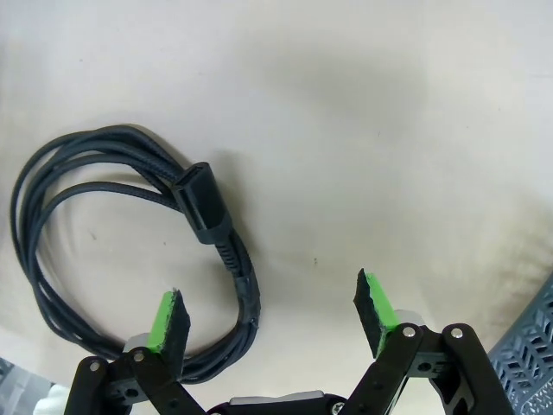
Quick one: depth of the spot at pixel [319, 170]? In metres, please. Its depth is about 0.148 m.
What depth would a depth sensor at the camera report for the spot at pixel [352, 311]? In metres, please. 0.192 m or so.
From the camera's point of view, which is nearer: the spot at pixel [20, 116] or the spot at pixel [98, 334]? The spot at pixel [20, 116] is in front.
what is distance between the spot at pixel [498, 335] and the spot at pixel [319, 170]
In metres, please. approx 0.250 m
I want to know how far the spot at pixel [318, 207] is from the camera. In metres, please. I'd say 0.157 m.
